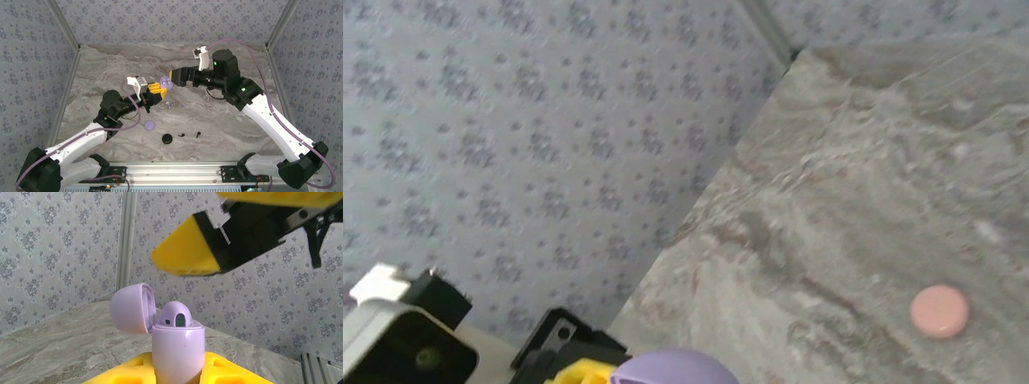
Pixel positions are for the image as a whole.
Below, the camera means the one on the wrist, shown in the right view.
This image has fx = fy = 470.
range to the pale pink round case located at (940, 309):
40.8 centimeters
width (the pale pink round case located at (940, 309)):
4.8 centimeters
